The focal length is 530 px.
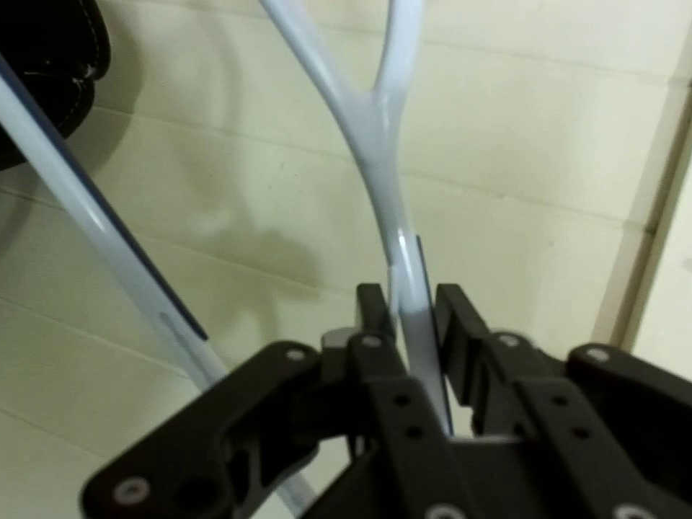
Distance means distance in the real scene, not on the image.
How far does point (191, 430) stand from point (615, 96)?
0.318m

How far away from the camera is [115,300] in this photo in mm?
384

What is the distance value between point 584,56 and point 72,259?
0.379 meters

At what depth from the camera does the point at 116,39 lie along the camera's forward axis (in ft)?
1.337

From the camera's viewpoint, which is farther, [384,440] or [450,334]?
[450,334]

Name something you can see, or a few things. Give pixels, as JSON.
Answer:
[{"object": "hanger", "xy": [83, 198]}]

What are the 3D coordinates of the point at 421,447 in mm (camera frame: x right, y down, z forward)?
(12, 30, 85)

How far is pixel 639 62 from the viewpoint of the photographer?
31.8 centimetres

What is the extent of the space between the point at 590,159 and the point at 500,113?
0.192 feet

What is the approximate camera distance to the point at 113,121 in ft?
1.315

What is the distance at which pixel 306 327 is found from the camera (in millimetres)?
349

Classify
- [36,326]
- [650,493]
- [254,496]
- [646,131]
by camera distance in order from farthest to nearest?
[36,326]
[646,131]
[254,496]
[650,493]

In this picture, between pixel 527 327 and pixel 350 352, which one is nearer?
pixel 350 352

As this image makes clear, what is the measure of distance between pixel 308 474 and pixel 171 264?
17.4 centimetres

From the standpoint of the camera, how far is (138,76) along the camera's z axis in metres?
0.400

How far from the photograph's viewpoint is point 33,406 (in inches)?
15.57

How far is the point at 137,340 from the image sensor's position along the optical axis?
377mm

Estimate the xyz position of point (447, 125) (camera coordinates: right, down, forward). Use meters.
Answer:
(0.064, -0.085, 0.340)
